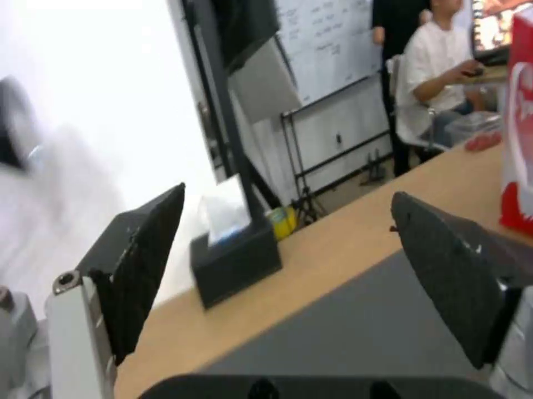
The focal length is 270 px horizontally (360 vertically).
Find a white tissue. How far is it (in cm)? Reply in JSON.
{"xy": [225, 211], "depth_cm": 65.8}
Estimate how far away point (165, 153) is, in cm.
66.1
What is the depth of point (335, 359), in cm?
42.7
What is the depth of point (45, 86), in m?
0.581
